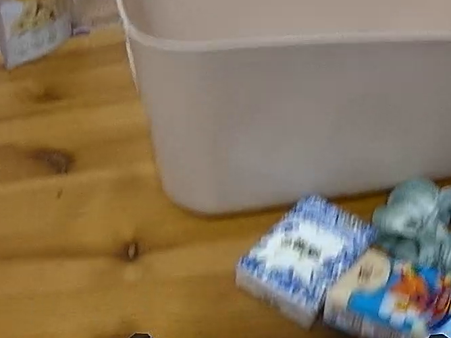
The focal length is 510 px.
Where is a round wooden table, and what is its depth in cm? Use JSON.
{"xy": [9, 212], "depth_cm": 29.1}
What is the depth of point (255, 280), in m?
0.245
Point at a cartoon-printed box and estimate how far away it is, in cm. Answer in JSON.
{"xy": [404, 303], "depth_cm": 21.8}
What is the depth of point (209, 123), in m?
0.233
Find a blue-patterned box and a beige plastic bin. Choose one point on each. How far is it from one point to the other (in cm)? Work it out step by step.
Blue-patterned box: pixel (303, 256), depth ≈ 25.1 cm
Beige plastic bin: pixel (348, 64), depth ≈ 22.1 cm
Offset in the image plane ≈ 9.1 cm
Depth offset = 25.1 - 22.1 = 3.0 cm
Straight-line distance = √(offset in the image plane² + depth offset²) = √(9.1² + 3.0²) = 9.6 cm
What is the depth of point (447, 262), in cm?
25.3
